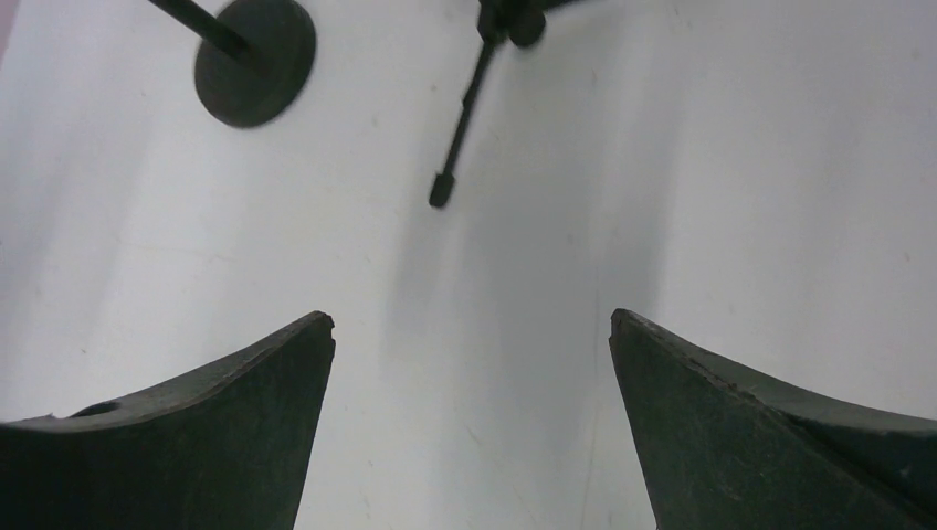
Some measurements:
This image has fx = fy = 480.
In the pointing direction, the distance still to close between the jaws and the small tripod stand at pixel <522, 27> is 7.6 inches.
The TCP must translate sideways to align with the small tripod stand at pixel <522, 27>, by 1.1 inches to the right.
